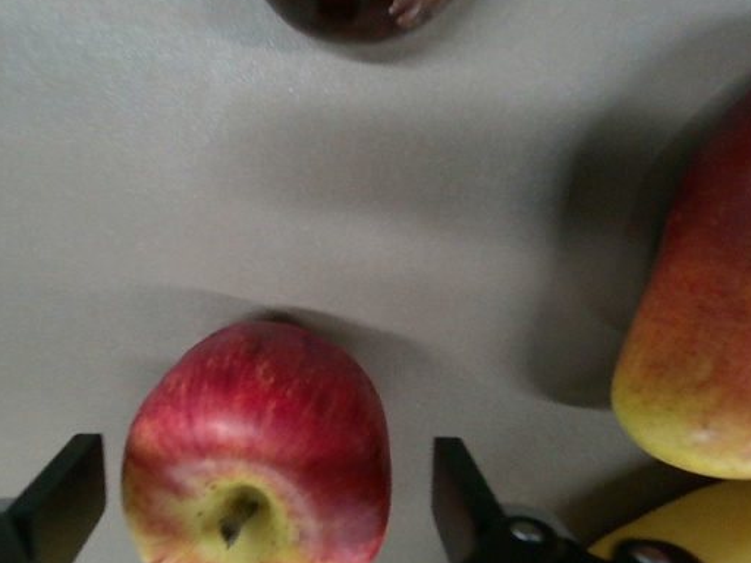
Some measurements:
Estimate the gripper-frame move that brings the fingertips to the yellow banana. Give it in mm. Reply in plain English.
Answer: Looks like 131 mm to the right, 16 mm down and 0 mm back.
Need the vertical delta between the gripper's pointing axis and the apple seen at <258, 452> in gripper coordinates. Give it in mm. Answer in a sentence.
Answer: You need 21 mm up.
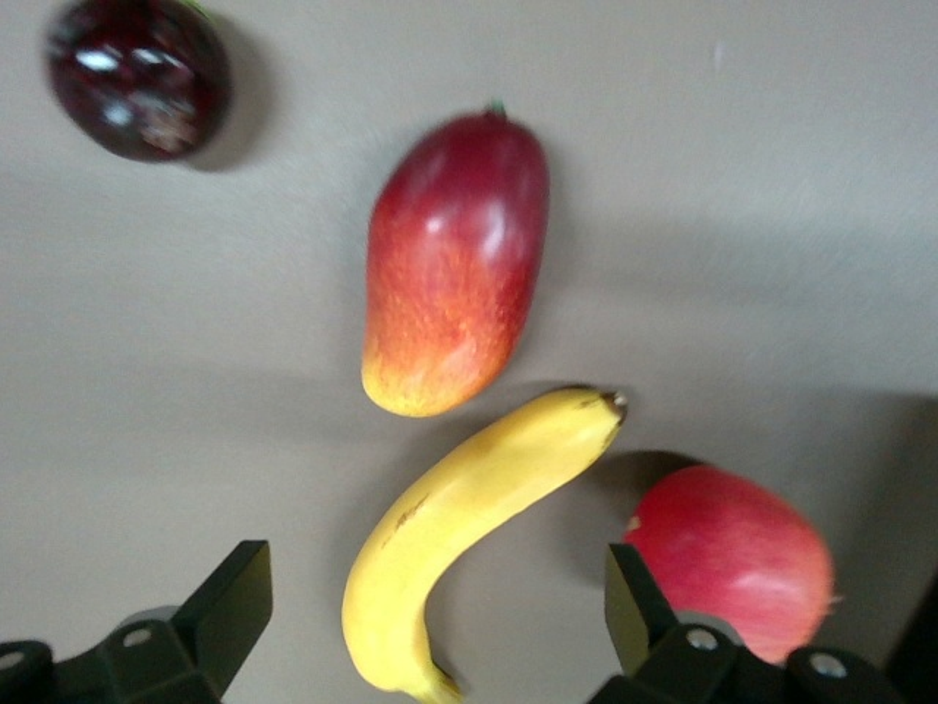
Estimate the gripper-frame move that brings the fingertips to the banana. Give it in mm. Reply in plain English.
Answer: Looks like 37 mm to the right, 20 mm up and 72 mm forward.
